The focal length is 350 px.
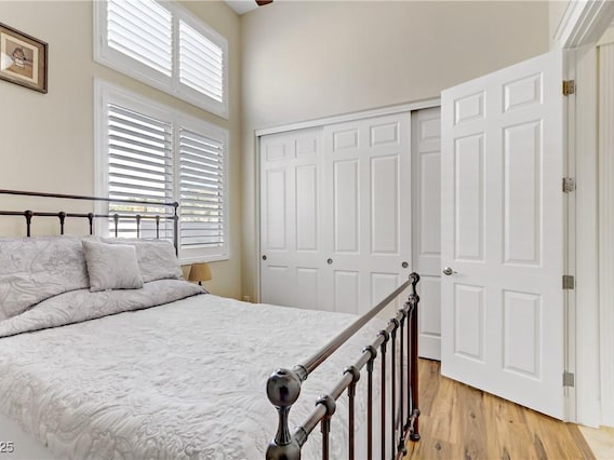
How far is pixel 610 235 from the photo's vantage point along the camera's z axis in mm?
2065

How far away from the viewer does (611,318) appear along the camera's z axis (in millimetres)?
2064

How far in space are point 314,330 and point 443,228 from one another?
1.60 metres

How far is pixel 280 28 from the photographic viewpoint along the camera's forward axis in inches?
152

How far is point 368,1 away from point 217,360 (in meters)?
3.51

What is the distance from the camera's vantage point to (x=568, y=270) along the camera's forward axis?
7.08ft

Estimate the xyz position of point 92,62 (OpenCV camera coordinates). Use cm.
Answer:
(-159, -124, 253)

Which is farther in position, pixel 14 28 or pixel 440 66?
pixel 440 66

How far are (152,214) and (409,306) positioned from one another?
2.28 m

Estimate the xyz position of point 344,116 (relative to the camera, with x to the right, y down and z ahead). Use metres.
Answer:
(0.37, -1.14, 3.50)

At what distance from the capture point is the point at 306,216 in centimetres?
375

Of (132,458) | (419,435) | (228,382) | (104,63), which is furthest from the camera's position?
(104,63)

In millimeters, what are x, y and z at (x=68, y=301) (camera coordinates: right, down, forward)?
(-1239, 373, 1777)

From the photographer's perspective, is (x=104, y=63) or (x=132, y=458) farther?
(x=104, y=63)

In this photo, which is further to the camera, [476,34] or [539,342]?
[476,34]

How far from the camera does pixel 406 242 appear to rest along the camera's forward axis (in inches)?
126

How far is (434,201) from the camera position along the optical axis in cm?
314

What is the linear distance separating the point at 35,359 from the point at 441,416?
217 cm

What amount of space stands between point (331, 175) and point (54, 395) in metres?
2.94

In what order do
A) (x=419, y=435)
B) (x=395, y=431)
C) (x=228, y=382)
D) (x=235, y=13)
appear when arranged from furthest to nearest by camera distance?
1. (x=235, y=13)
2. (x=419, y=435)
3. (x=395, y=431)
4. (x=228, y=382)

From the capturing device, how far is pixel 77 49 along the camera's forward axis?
2439mm

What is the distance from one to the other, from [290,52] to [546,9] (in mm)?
2297

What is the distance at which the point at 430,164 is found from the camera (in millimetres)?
3149
